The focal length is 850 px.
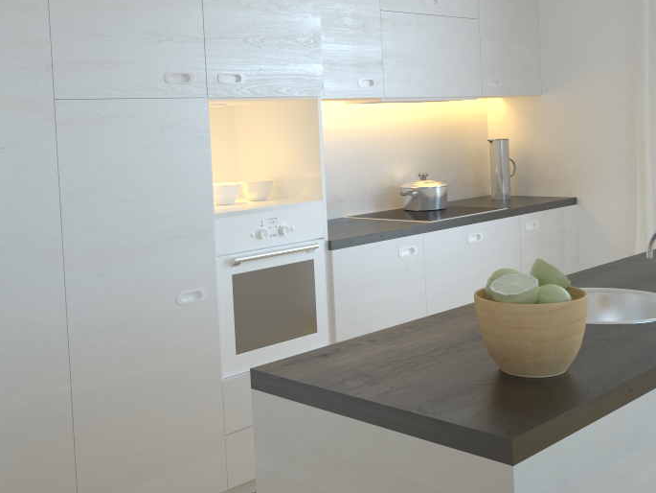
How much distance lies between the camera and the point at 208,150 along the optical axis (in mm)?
3064

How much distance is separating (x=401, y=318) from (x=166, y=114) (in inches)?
60.3

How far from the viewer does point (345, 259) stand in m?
3.61

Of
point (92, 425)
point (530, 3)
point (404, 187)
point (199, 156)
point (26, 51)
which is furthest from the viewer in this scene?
point (530, 3)

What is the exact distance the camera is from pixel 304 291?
348 cm

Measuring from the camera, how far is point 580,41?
476cm

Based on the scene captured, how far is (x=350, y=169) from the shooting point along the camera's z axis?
4.44m

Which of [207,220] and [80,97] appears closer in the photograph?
[80,97]

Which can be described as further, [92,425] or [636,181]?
[636,181]

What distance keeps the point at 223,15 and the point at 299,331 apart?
1.29 metres

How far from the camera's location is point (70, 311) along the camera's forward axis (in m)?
2.73

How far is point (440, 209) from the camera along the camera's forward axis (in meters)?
4.56

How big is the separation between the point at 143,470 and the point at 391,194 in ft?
7.32

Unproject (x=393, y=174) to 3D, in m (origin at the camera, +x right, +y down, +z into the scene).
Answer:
(0.36, -0.40, 4.68)

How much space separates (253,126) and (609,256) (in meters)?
2.27

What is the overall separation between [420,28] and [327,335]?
164 centimetres

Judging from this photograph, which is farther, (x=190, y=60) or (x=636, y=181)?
(x=636, y=181)

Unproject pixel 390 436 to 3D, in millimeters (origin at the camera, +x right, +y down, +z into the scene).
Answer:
(103, 314, 1455)

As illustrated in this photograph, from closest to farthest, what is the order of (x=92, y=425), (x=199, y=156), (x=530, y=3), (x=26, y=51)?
(x=26, y=51) → (x=92, y=425) → (x=199, y=156) → (x=530, y=3)

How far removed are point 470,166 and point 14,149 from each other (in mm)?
3209

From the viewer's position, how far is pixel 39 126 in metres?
2.60

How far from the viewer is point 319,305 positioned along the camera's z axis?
3545mm

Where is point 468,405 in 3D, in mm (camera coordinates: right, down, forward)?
(231, 258, 1436)
